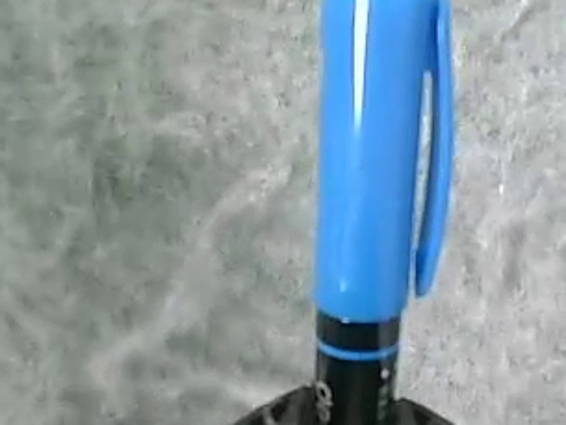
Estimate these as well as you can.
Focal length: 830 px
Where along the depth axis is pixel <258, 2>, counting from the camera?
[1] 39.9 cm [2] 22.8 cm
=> 2
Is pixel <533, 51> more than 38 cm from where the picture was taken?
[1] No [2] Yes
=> 1
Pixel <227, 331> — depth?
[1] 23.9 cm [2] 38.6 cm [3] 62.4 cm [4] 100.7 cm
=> 1
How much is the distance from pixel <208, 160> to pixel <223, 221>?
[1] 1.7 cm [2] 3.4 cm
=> 1
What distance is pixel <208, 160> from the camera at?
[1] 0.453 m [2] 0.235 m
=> 2
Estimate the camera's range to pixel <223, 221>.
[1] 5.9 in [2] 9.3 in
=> 2
